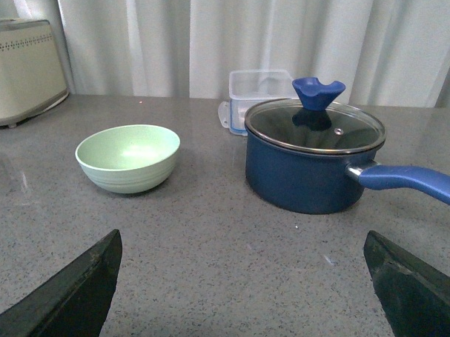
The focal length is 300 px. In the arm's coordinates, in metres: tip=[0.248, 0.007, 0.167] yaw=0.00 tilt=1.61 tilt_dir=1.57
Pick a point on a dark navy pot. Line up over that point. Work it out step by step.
Dark navy pot: pixel (313, 162)
Where the gripper would land: below the image
Gap right in the image ~ 0.093 m
Gap up in the image ~ 0.195 m
Image right, in the arm's axes = (cos(yaw), sin(yaw)) = (cos(0.00), sin(0.00)) = (1.000, 0.000)
Image up, in the arm's axes = (-sin(yaw), cos(yaw)) = (0.000, 1.000)
Move = gap right * image right + gap up * image up = 0.093 * (1.000, 0.000) + 0.195 * (0.000, 1.000) = (0.093, 0.195) m
New position = tip + move = (0.248, 0.007) + (0.093, 0.195) = (0.341, 0.202) m
Distance to move = sqrt(0.093**2 + 0.195**2) = 0.216 m
Lined up to begin with (within 0.02 m)? 0.216 >= 0.02, so no
